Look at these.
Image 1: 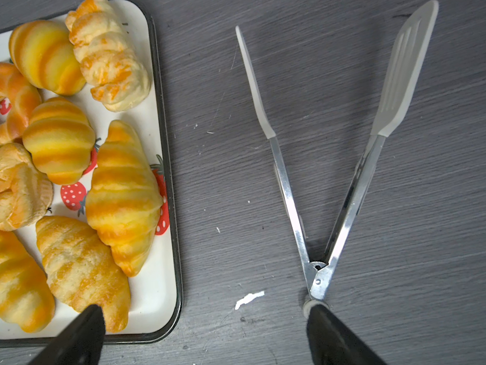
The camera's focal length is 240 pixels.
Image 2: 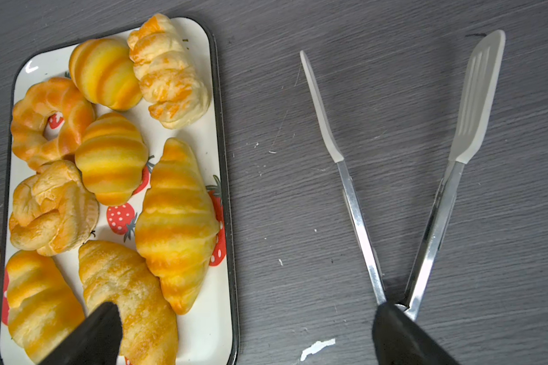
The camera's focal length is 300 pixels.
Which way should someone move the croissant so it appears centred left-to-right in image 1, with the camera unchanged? right
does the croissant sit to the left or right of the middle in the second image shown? left
